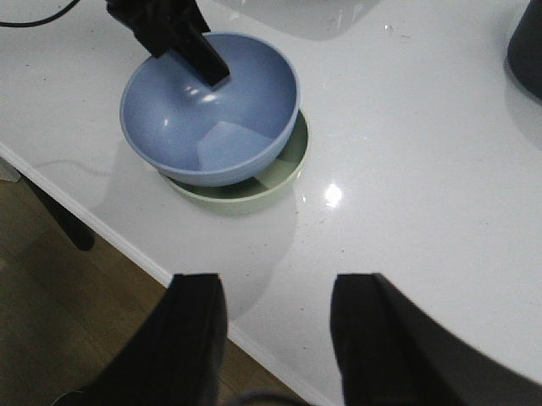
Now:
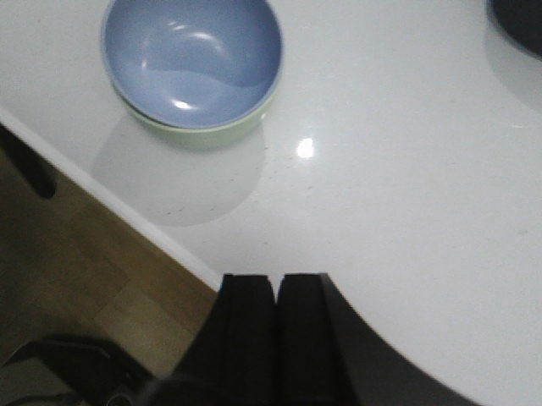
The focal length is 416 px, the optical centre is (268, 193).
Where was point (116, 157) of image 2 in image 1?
[157, 226]
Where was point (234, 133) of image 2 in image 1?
[267, 202]
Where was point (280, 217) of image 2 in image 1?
[314, 282]
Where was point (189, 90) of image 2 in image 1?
[223, 161]
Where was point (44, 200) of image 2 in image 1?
[83, 253]
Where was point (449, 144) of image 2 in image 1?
[480, 202]
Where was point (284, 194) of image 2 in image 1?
[317, 257]
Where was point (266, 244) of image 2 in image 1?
[301, 309]
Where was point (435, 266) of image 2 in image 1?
[474, 330]
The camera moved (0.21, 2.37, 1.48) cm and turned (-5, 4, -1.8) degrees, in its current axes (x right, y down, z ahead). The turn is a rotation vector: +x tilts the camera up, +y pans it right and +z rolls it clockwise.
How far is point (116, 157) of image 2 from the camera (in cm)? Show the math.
Same point in image 1: (157, 226)
Lens distortion: small
Without the rotation = (157, 226) rotated by (5, -4, 1.8) degrees = (125, 186)
Shift in y = 186 - 157 = 29 px
Pixels from centre = 186 - 193 = -7 px
Depth = (focal length · move down - pixels from centre · move ahead) / shift = (416 · 2.37 - (-7) · 1.48) / 29 = (985.92 - (-10.36)) / 29 = 996.28 / 29 = 34.4 cm
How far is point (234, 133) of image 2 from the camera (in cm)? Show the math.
Same point in image 1: (267, 202)
Lens distortion: small
Without the rotation = (267, 202) rotated by (5, -4, 1.8) degrees = (238, 165)
Shift in y = 165 - 133 = 32 px
Pixels from centre = 165 - 193 = -28 px
Depth = (focal length · move down - pixels from centre · move ahead) / shift = (416 · 2.37 - (-28) · 1.48) / 32 = (985.92 - (-41.44)) / 32 = 1027.36 / 32 = 32.1 cm
